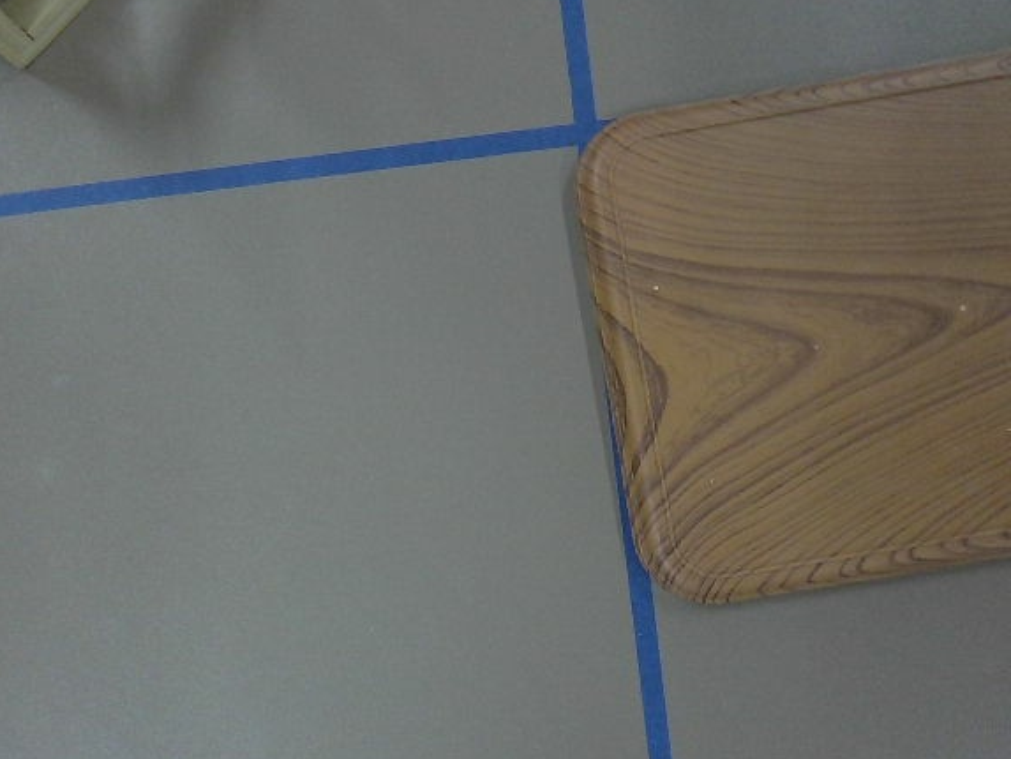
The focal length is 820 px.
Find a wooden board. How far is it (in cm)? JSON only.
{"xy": [801, 246], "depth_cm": 34.9}
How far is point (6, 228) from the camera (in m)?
0.376
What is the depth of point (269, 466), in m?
0.369
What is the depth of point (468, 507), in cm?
36.5
